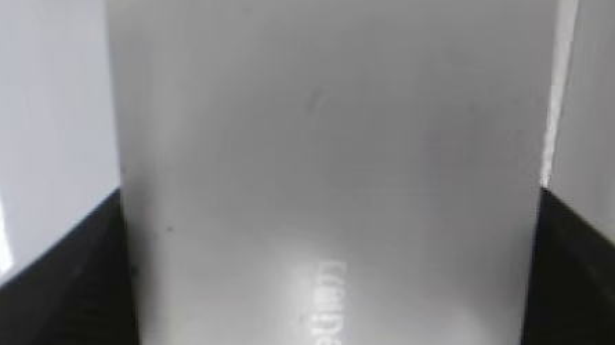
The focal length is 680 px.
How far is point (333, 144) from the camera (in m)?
0.10
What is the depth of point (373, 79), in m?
0.10
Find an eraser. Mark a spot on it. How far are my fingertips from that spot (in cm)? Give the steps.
Where the fingertips would meet: at (326, 224), depth ≈ 12.1 cm
Eraser: at (328, 149), depth ≈ 9.8 cm
Ahead = object depth - fingertip depth = 9.8 - 12.1 = -2.3 cm
Right of the fingertips ≈ 0.0 cm
Down from the fingertips ≈ -1.6 cm
Distance = √(ahead² + right² + down²) = √((-2.3)² + 0.0² + (-1.6)²) = 2.8 cm
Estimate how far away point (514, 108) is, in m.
0.10
